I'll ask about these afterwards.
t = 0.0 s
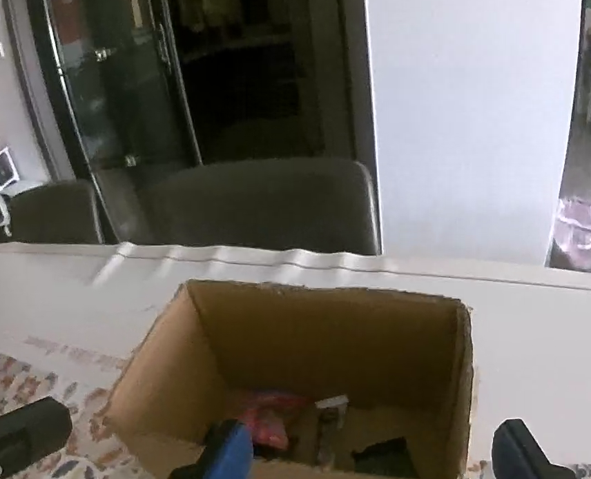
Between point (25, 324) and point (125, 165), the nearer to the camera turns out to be point (25, 324).
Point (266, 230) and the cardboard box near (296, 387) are 12.5 in apart.
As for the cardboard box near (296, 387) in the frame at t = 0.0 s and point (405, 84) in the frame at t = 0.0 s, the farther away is point (405, 84) in the frame at t = 0.0 s.
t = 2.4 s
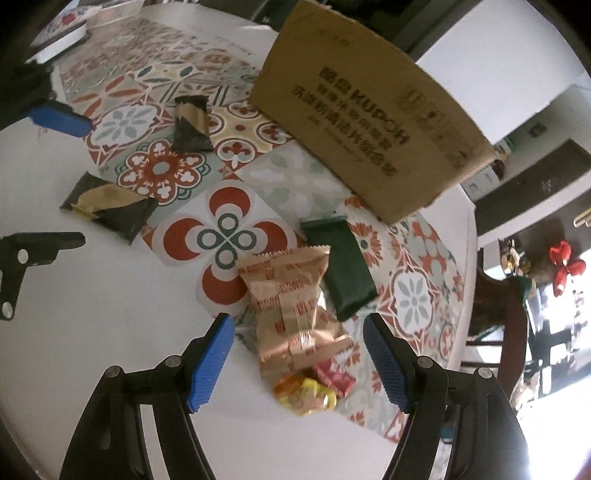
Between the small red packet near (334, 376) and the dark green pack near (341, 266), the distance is 3.5 in.
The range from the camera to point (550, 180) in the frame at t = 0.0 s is 45.3 in.
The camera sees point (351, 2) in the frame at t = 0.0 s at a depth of 41.9 in.
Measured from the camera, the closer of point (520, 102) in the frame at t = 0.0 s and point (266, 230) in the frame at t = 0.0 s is point (266, 230) in the frame at t = 0.0 s.
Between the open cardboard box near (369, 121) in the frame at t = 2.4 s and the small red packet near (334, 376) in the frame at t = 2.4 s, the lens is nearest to the small red packet.
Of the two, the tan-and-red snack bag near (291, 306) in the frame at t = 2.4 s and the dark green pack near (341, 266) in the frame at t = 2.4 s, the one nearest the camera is the tan-and-red snack bag.
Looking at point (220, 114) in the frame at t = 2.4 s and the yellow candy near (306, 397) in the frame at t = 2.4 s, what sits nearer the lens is the yellow candy near (306, 397) in the frame at t = 2.4 s.
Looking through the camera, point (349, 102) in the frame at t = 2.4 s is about 6.7 in away.
